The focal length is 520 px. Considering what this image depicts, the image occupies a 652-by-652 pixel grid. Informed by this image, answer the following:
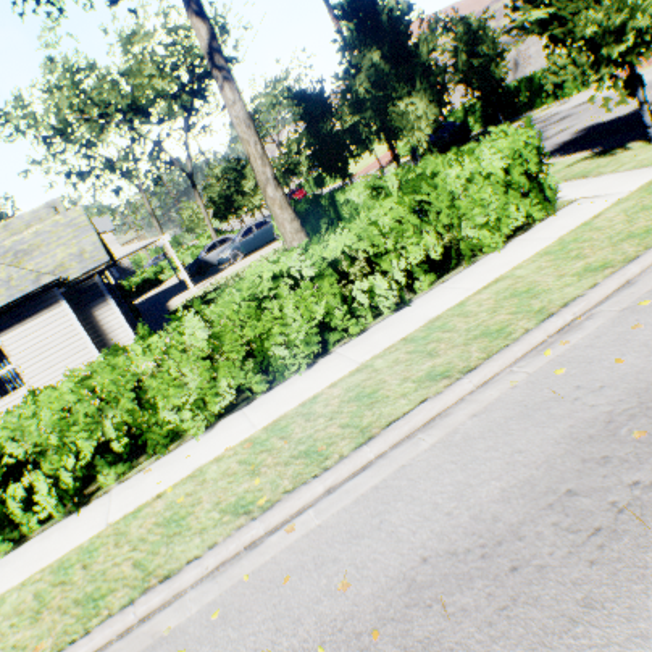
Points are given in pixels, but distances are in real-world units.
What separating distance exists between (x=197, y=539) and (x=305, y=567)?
149 cm

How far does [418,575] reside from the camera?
152 inches

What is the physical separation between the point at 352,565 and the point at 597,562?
70.9 inches

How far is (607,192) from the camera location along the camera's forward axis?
9499 millimetres

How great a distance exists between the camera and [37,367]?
50.8 feet

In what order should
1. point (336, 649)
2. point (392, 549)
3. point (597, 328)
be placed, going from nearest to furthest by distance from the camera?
point (336, 649) < point (392, 549) < point (597, 328)

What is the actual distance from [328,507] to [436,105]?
49.8ft

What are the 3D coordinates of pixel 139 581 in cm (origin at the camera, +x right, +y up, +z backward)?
(-187, -254, -522)

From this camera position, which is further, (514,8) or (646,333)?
(514,8)

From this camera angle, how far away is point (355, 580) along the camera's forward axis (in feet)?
13.5

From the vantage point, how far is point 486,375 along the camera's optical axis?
5.83 metres

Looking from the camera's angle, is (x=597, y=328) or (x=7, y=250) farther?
(x=7, y=250)

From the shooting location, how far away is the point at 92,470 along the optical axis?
831 centimetres

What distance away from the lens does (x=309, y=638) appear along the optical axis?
12.5 feet

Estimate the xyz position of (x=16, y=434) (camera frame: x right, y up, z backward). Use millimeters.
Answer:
(-4366, -1520, -7221)

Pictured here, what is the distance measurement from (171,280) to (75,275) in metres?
28.2

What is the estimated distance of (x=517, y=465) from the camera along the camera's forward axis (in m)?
4.42

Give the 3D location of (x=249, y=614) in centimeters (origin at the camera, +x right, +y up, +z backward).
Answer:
(-63, -234, -430)

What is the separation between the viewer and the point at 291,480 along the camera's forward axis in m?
5.62

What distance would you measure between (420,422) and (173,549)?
292 cm

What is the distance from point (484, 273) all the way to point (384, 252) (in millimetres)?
1974

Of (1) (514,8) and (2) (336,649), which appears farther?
(1) (514,8)

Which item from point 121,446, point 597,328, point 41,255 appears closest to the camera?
point 597,328
